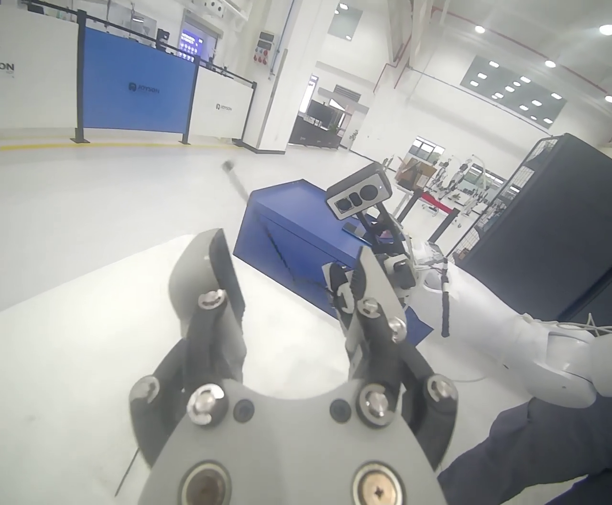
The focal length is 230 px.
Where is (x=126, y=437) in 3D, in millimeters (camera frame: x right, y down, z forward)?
(-216, 234, 268)

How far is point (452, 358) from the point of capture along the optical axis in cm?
176.0

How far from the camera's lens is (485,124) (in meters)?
5.156

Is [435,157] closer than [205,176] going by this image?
No

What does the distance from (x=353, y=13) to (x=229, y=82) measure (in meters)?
4.359

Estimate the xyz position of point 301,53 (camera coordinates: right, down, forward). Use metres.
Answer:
(0.075, -3.365, 3.729)

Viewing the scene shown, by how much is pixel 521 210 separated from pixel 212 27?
5.542m

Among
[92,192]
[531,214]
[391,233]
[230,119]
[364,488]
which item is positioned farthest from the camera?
[230,119]

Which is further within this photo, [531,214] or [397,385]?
[531,214]

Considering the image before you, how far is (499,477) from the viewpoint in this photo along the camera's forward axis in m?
0.546

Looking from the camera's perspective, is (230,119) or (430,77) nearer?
(230,119)

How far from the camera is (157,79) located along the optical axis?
101.81 inches

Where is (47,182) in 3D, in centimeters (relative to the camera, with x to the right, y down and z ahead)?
(-188.6, -52.6, 158.5)

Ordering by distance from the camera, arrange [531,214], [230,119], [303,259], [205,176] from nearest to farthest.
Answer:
[303,259] < [531,214] < [205,176] < [230,119]

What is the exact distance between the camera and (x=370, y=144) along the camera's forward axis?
20.804 feet

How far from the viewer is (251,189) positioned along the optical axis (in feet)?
9.393

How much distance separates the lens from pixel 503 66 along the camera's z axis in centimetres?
461.1

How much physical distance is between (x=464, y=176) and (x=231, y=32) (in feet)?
19.687

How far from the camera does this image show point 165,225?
5.576ft

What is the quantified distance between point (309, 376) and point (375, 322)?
412 millimetres

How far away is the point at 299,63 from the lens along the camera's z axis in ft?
12.536

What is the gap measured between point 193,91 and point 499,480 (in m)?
4.273

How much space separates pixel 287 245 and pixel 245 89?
421.8cm
